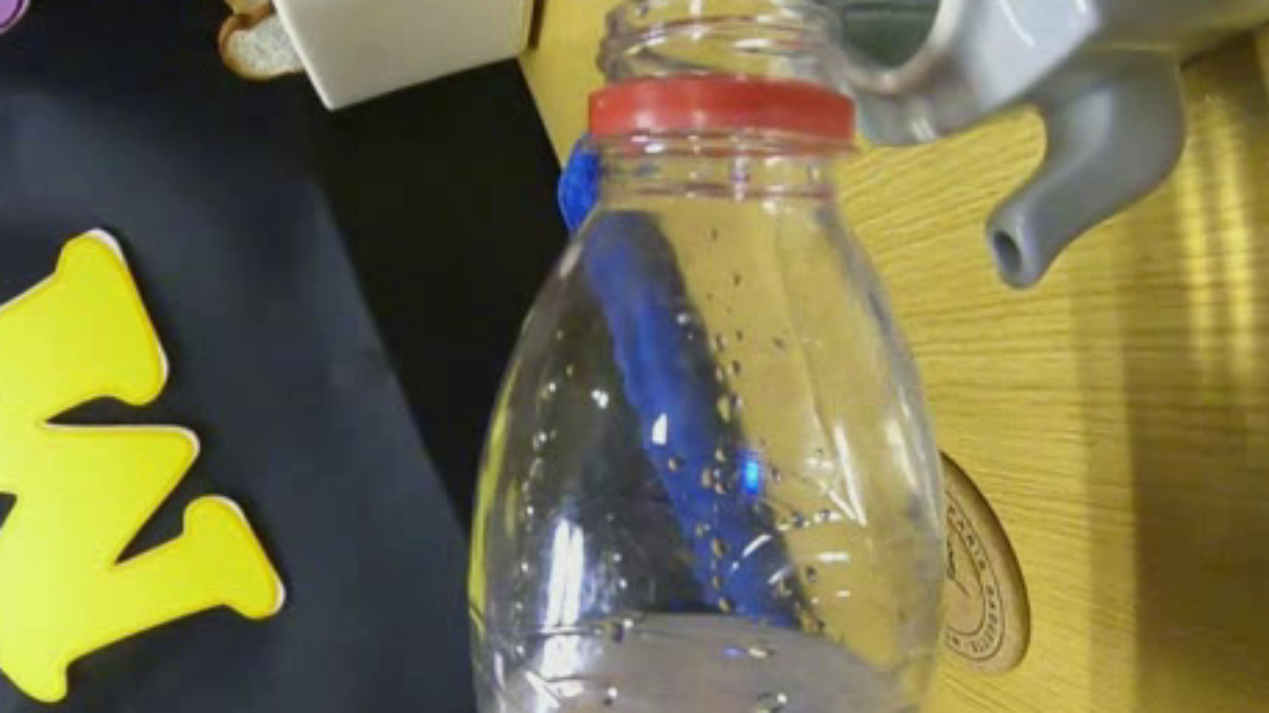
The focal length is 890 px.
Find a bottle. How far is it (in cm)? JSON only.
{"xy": [706, 536], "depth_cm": 8.8}
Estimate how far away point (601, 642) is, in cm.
9.1
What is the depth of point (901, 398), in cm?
9.7
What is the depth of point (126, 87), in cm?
51.8
